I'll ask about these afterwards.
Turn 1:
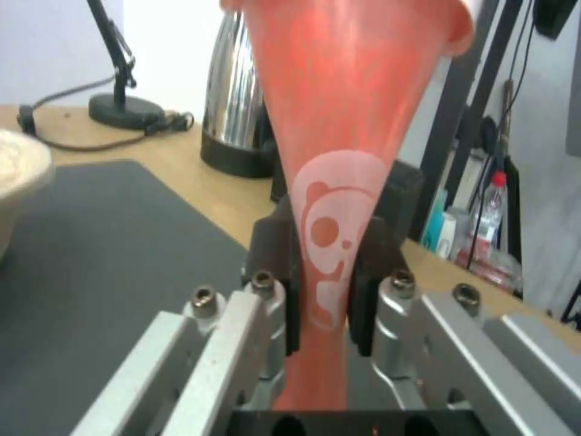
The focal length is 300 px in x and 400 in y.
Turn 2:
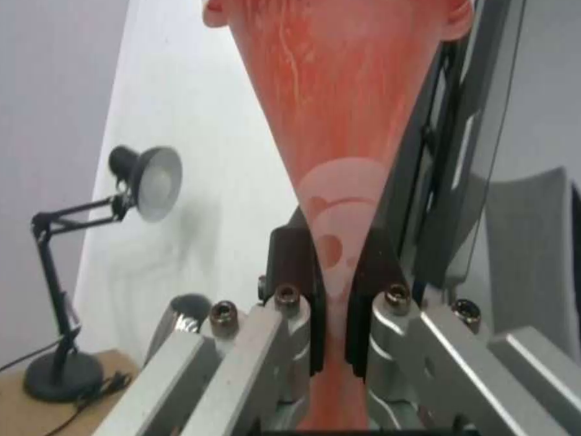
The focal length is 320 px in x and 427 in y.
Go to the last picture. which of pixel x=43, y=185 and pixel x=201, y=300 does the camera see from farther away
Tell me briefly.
Probably pixel x=43, y=185.
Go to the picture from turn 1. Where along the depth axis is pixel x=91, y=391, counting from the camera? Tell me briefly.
About 180 mm from the camera.
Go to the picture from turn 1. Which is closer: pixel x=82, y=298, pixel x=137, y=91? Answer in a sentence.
The nearer one is pixel x=82, y=298.
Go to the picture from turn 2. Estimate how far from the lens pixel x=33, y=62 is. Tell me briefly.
Roughly 894 mm.
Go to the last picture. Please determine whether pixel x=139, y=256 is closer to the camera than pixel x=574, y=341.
Yes
